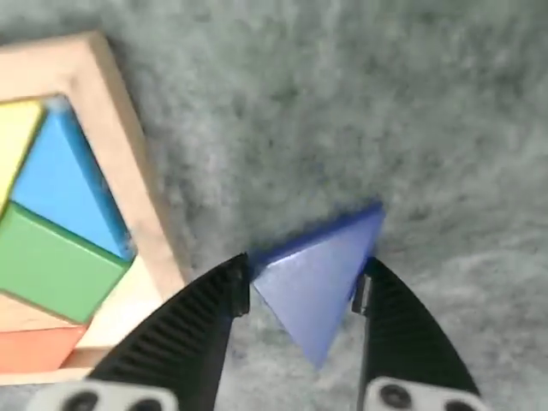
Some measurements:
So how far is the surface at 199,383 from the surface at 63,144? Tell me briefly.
Just about 62 mm.

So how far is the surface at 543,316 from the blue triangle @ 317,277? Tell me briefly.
Just about 82 mm.

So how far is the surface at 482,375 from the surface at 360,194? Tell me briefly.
Just about 104 mm.

